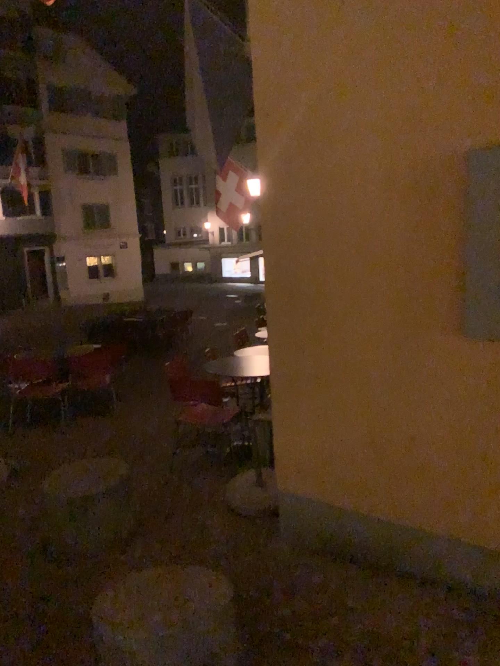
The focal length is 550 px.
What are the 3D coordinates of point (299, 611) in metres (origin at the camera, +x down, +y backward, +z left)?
(1.23, -2.38, -0.22)

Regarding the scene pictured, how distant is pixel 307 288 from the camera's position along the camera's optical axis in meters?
2.56

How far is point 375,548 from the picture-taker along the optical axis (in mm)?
2586

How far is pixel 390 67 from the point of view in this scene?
7.09 ft

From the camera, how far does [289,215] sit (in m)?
2.55

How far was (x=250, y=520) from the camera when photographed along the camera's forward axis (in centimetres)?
334

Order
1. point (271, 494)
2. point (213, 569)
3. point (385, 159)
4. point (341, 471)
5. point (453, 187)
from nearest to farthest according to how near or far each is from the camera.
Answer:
point (453, 187) < point (385, 159) < point (341, 471) < point (213, 569) < point (271, 494)

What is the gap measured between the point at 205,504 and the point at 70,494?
1.00 m

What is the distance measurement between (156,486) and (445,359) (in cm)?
256

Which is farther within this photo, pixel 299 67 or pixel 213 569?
pixel 213 569

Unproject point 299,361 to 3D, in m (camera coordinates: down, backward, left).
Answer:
(0.17, -2.65, -0.24)

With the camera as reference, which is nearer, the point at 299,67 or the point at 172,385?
the point at 299,67

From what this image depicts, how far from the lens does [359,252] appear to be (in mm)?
2375

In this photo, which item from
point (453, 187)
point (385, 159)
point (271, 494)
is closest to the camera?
point (453, 187)

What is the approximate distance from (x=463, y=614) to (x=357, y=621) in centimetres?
43

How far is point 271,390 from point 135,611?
126 centimetres

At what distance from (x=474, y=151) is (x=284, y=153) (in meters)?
0.83

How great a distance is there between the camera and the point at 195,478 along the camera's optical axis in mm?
4188

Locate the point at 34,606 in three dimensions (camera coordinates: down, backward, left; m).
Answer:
(1.34, -2.63, 1.03)

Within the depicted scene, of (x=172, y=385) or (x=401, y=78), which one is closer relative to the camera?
(x=401, y=78)

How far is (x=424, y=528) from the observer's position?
2420mm

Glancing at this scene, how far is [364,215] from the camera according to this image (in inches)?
91.8

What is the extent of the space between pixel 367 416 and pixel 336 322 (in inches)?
17.6
